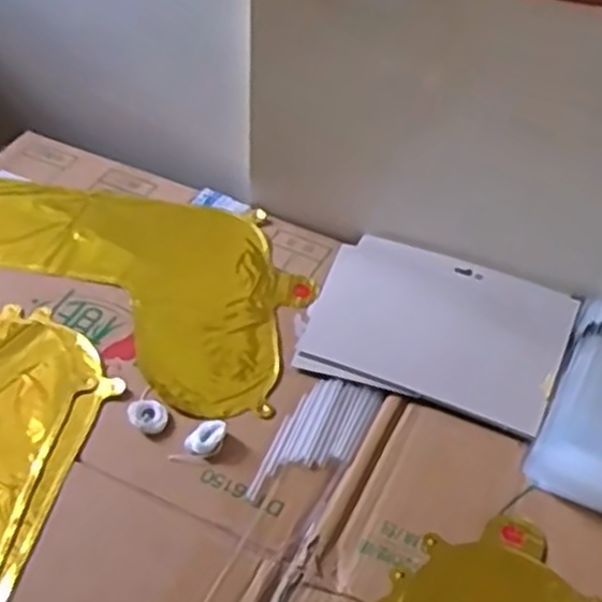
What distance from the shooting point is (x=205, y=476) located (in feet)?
1.98

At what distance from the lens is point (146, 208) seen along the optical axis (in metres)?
0.85

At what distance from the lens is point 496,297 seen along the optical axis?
2.490 ft

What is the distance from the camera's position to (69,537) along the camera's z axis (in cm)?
56.1

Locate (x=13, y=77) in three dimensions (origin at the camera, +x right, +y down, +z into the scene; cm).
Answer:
(-40.8, -31.4, 121.0)

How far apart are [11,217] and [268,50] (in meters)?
0.30

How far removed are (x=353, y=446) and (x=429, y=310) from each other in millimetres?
167

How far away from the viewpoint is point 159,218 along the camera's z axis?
0.84 m

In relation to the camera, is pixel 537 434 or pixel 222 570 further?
pixel 537 434

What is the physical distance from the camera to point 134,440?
62.3 centimetres

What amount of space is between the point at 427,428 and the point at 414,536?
0.10 metres

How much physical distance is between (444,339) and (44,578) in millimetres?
376

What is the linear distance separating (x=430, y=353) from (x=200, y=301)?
0.671ft

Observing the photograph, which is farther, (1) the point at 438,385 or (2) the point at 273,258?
(2) the point at 273,258

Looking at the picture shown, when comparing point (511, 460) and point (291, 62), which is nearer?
point (511, 460)

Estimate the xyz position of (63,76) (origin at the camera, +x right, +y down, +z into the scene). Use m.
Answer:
(-0.351, -0.329, 1.265)

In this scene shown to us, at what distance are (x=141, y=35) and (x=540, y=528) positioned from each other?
1.01 metres

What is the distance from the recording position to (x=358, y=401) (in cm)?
66.7

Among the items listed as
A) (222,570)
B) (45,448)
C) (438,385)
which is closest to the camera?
(222,570)

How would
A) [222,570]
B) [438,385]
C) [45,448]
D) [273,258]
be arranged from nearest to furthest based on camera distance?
1. [222,570]
2. [45,448]
3. [438,385]
4. [273,258]

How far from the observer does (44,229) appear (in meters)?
0.80

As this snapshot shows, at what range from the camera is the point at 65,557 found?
0.55 metres

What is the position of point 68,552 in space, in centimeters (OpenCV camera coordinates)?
(-15.8, 17.1, 55.3)
